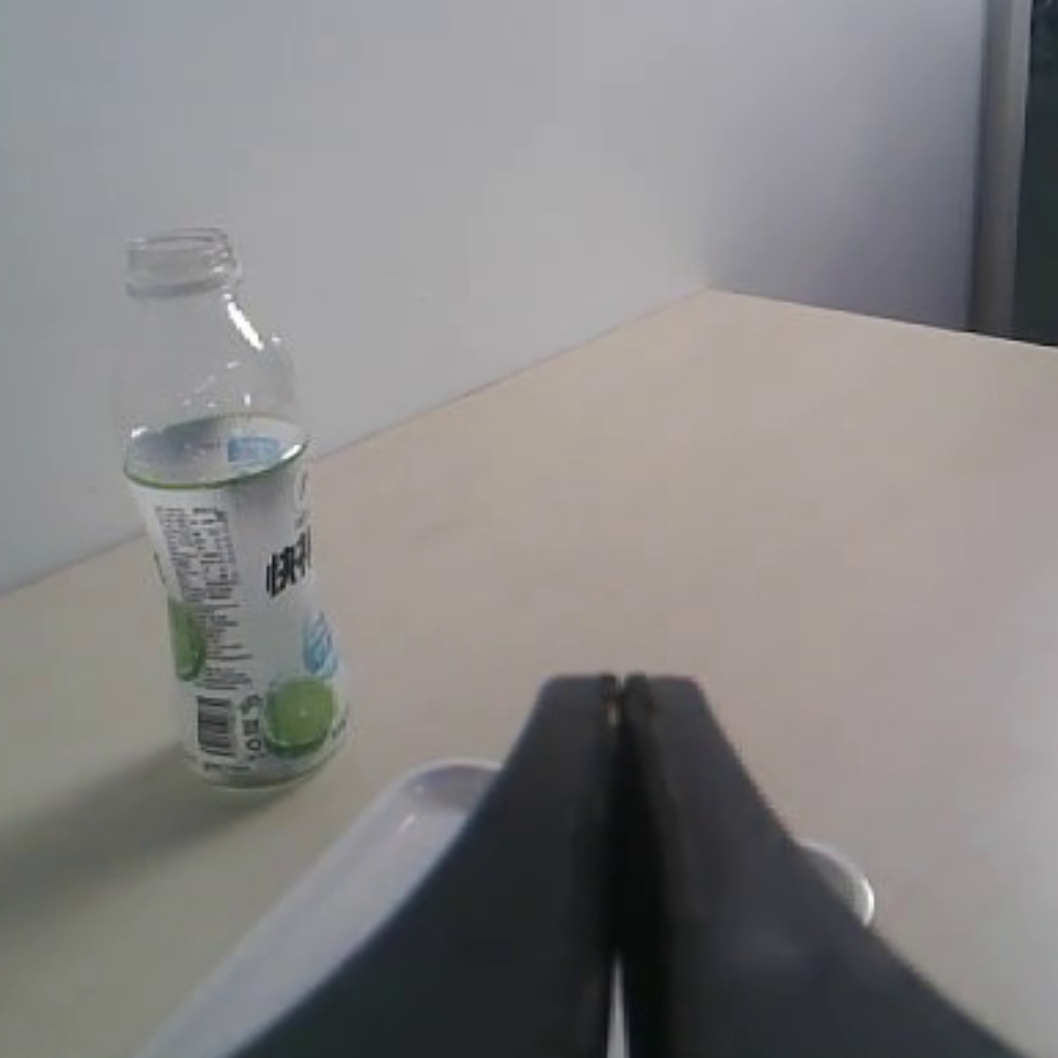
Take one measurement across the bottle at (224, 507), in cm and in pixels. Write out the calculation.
True span ≈ 6.0 cm
Edges: (143, 520), (306, 496)
Span in pixels = √((306 − 143)² + (520 − 496)²) = 165 px
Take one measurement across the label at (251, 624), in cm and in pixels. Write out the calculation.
True span ≈ 5.9 cm
Edges: (170, 637), (322, 613)
Span in pixels = √((322 − 170)² + (637 − 613)²) = 154 px
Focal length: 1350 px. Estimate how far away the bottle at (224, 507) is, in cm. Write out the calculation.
Distance = focal length × true span / span in pixels = 1350 × 6.0 / 165 = 49.1 cm
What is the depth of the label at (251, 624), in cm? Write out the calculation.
Distance = focal length × true span / span in pixels = 1350 × 5.9 / 154 = 51.7 cm
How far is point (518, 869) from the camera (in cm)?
8.4
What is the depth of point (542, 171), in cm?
98.6
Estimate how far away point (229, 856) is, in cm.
51.8
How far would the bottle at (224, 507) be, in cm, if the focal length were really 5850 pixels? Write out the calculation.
Distance = focal length × true span / span in pixels = 5850 × 6.0 / 165 = 212.7 cm
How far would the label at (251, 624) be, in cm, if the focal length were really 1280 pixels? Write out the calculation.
Distance = focal length × true span / span in pixels = 1280 × 5.9 / 154 = 49.0 cm
